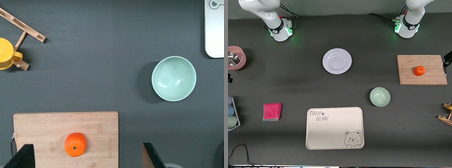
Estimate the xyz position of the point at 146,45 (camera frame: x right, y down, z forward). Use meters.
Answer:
(0.107, -0.124, 0.596)

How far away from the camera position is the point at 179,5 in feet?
1.960

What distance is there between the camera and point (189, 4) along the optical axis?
0.600 metres

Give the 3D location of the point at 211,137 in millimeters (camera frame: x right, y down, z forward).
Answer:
(339, 181, 645)

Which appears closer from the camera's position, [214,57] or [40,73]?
[40,73]

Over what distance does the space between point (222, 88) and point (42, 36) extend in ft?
1.980

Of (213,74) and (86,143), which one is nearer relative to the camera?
(86,143)

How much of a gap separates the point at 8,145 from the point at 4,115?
10.0 centimetres

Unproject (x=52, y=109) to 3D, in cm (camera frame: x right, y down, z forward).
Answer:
(-19.2, 8.4, 58.2)

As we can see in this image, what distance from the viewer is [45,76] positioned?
0.572 metres

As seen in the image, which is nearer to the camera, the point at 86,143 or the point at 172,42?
the point at 86,143

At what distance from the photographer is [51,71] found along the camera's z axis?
1.878 ft

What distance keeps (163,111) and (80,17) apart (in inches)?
15.85

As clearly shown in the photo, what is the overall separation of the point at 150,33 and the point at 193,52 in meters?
0.153

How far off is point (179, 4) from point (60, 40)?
0.392m

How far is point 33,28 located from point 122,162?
518 mm

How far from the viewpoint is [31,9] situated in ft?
1.807

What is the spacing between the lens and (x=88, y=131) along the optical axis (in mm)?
585

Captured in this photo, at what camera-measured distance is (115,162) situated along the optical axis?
0.602 metres

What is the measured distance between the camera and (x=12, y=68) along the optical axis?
55.9 centimetres

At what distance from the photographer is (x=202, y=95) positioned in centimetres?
62.9
